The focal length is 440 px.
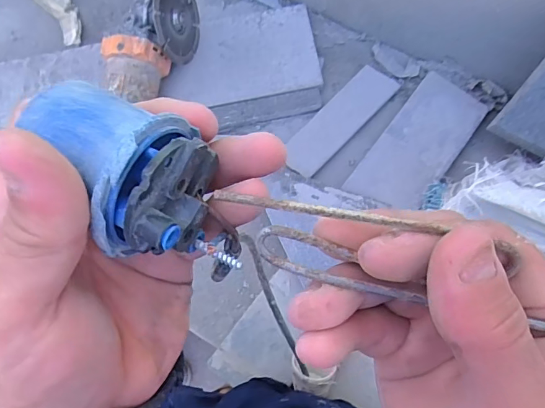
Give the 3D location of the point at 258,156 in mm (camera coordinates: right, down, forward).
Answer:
(-5, -17, 155)

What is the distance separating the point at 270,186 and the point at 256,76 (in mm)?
163

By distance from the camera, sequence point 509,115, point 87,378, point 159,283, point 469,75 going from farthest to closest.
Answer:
1. point 469,75
2. point 509,115
3. point 159,283
4. point 87,378

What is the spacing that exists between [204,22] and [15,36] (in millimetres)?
283

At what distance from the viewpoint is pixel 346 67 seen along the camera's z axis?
614mm

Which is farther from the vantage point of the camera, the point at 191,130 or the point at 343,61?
the point at 343,61

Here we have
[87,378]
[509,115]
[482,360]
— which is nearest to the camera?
[482,360]

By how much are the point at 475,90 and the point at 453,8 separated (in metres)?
0.122

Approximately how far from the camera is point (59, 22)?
2.110ft

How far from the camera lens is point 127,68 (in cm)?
54.0

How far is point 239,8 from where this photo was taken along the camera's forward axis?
0.642 meters

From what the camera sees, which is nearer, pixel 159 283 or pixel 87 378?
pixel 87 378

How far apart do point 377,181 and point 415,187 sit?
0.047m

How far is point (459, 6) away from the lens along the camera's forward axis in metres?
0.494

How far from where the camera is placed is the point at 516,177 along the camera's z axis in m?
0.488

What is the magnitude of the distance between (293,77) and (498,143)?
285 mm

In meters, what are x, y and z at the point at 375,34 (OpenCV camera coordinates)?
(0.139, -0.228, 0.597)

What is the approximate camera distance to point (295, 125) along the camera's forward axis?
59.7cm

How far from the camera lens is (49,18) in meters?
0.663

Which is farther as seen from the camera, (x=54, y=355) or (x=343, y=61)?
(x=343, y=61)

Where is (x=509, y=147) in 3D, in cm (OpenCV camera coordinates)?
(30.9, -7.4, 56.6)

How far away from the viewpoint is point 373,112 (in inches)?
23.16

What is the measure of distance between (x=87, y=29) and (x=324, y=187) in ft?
1.360
